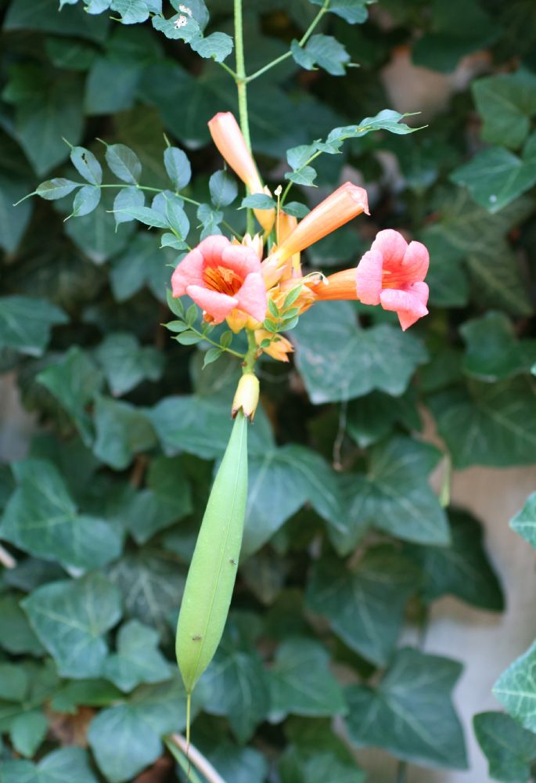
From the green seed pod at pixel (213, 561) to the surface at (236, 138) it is 200 millimeters.
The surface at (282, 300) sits 561 millimeters from the camera.
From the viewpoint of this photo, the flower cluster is 567 millimeters away.
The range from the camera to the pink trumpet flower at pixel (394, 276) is 560 millimeters.
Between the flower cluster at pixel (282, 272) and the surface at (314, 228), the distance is 25 millimeters.
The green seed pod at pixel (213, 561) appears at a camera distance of 525 millimeters.
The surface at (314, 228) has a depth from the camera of 570 millimeters.
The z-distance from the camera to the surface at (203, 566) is 525 millimeters.
